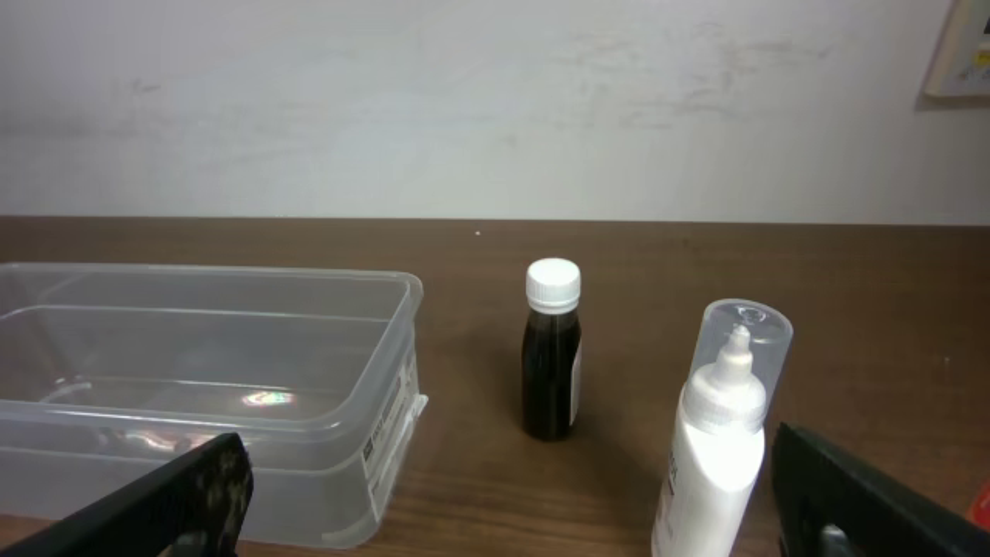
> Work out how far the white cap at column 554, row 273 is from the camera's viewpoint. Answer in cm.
27.7 cm
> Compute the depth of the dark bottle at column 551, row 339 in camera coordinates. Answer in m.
0.284 m
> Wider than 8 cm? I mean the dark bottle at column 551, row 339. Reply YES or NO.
NO
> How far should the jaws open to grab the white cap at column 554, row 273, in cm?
2.8 cm
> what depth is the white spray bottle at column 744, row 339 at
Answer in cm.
17.4 cm
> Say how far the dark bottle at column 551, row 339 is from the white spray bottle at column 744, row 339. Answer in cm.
12.3 cm
